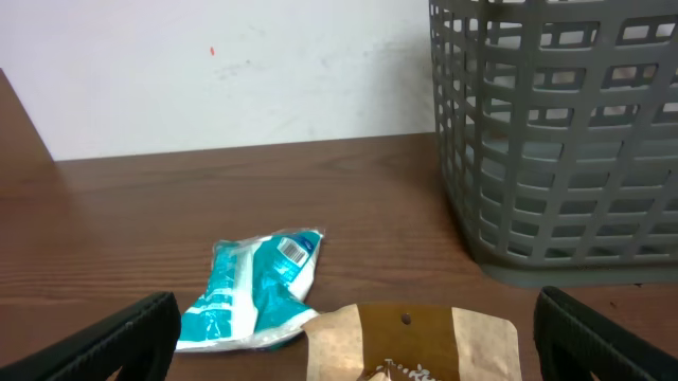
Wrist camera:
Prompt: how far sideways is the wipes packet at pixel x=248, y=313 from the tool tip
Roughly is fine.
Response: Looks like 7 centimetres left.

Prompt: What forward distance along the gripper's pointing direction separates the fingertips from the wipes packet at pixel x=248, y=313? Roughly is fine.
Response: The wipes packet at pixel x=248, y=313 is 12 centimetres ahead.

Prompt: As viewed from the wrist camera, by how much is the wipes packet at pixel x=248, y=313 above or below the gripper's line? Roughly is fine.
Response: It's 12 centimetres down.

